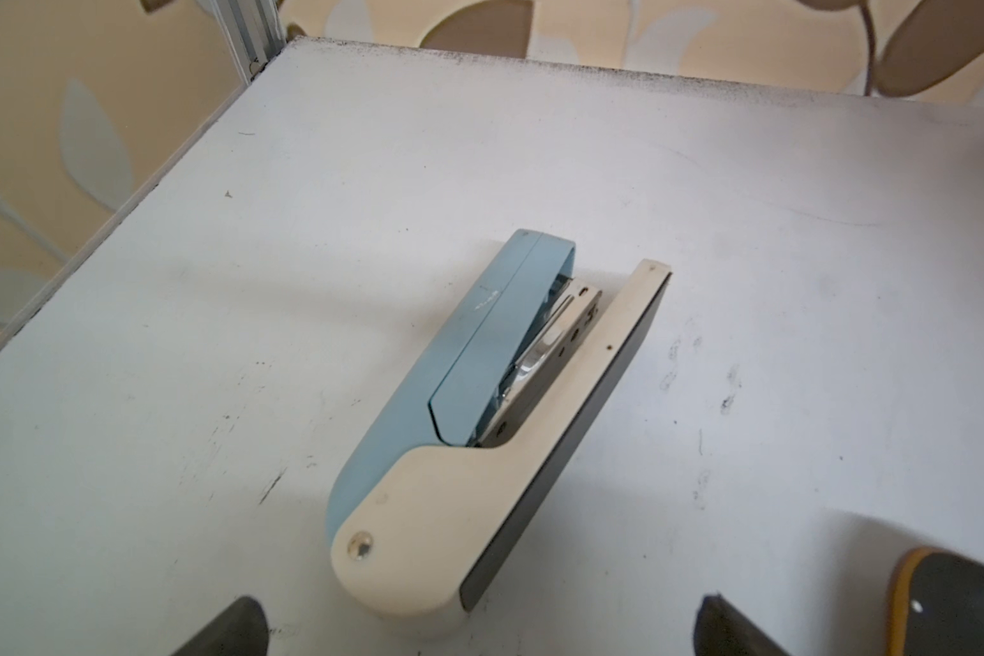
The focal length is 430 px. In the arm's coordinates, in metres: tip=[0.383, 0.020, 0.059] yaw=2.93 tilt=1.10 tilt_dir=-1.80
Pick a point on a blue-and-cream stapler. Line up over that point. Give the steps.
Blue-and-cream stapler: pixel (494, 427)
Going straight down, the gripper lands at: (475, 650)
Gap right in the picture ≈ 0.005 m
Gap up in the picture ≈ 0.051 m
Picture right, in the arm's axes = (cos(yaw), sin(yaw)) = (cos(2.93), sin(2.93)) = (-0.978, 0.210)
Picture up, in the arm's axes = (-sin(yaw), cos(yaw)) = (-0.210, -0.978)
Move = gap right * picture right + gap up * picture up = 0.005 * (-0.978, 0.210) + 0.051 * (-0.210, -0.978) = (-0.016, -0.049) m
Target = tip + move = (0.383, 0.020) + (-0.016, -0.049) = (0.367, -0.029) m
Length of the move = sqrt((-0.016)^2 + (-0.049)^2) = 0.052 m
Lined up to begin with (within 0.02 m)? 0.052 >= 0.02, so no
